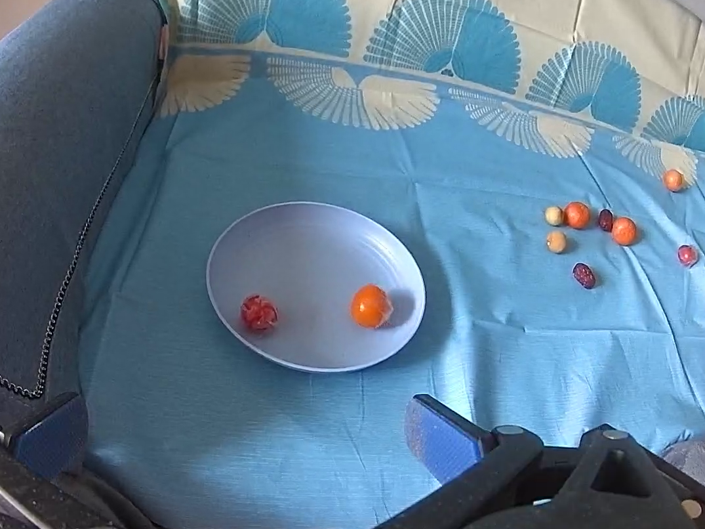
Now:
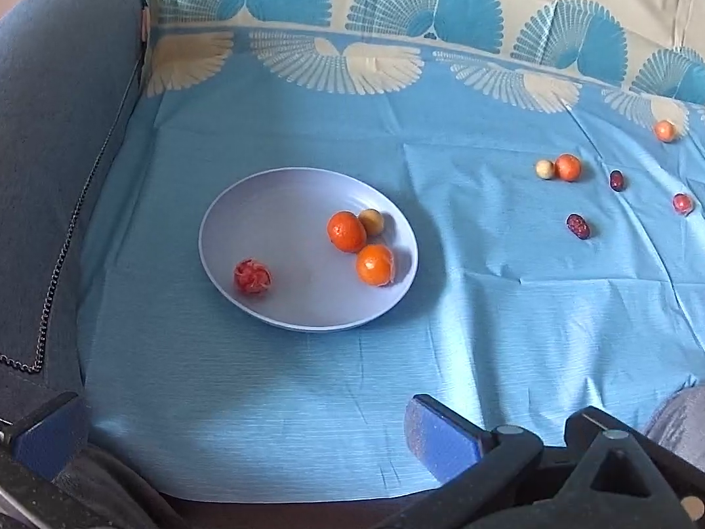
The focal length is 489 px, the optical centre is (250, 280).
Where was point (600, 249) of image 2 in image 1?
[604, 299]
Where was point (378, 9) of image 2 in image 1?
[397, 43]
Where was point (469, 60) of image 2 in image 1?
[484, 100]
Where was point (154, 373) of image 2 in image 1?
[154, 404]
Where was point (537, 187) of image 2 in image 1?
[545, 234]
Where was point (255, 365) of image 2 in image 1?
[256, 403]
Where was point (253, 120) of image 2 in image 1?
[266, 149]
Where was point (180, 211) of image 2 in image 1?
[188, 239]
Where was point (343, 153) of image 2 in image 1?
[354, 190]
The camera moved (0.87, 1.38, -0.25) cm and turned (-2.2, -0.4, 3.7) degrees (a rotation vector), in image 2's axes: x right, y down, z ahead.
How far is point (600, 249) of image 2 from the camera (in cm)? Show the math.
Match in image 1: (604, 299)
Lens distortion: too large to triangulate
Depth by eye ≈ 44.5 cm
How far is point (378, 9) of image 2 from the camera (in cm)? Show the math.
Match in image 1: (397, 43)
Lens distortion: too large to triangulate
Depth by eye ≈ 65.4 cm
